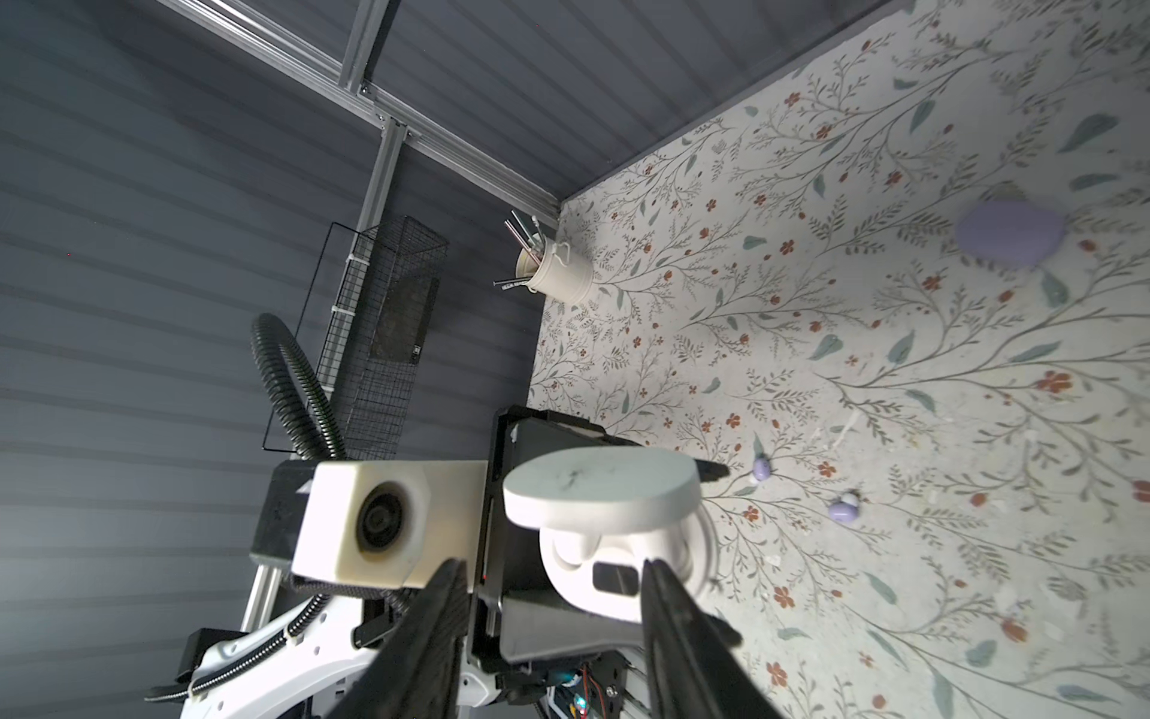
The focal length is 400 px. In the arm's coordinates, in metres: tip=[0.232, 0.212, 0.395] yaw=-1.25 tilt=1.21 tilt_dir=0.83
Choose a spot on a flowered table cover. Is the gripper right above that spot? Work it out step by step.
Flowered table cover: pixel (871, 349)
Where the gripper would land: (962, 588)
Error right in the image ≈ 0.002 m
Error up in the image ≈ 0.187 m
Image right, in the arm's axes = (cos(yaw), sin(yaw)) = (cos(-1.25), sin(-1.25)) = (0.315, -0.949)
Image up, in the arm's axes = (-sin(yaw), cos(yaw)) = (0.949, 0.315)
Move = error right · image right + error up · image up = 0.002 · (0.315, -0.949) + 0.187 · (0.949, 0.315) = (0.178, 0.057) m
Target = tip + move = (0.232, 0.212) + (0.178, 0.057) = (0.410, 0.269) m
Length of the move = √(0.178² + 0.057²) = 0.187 m
Lined up (within 0.02 m)? 0.187 ≥ 0.02, so no
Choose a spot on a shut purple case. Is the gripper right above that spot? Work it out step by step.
Shut purple case: pixel (1007, 233)
Where the gripper would land: (962, 588)
Error right in the image ≈ 0.113 m
Error up in the image ≈ 0.226 m
Image right, in the arm's axes = (cos(yaw), sin(yaw)) = (cos(-1.25), sin(-1.25)) = (0.315, -0.949)
Image up, in the arm's axes = (-sin(yaw), cos(yaw)) = (0.949, 0.315)
Move = error right · image right + error up · image up = 0.113 · (0.315, -0.949) + 0.226 · (0.949, 0.315) = (0.250, -0.036) m
Target = tip + move = (0.232, 0.212) + (0.250, -0.036) = (0.482, 0.176) m
Length of the move = √(0.250² + (-0.036)²) = 0.253 m
Lined up (within 0.02 m)? 0.253 ≥ 0.02, so no
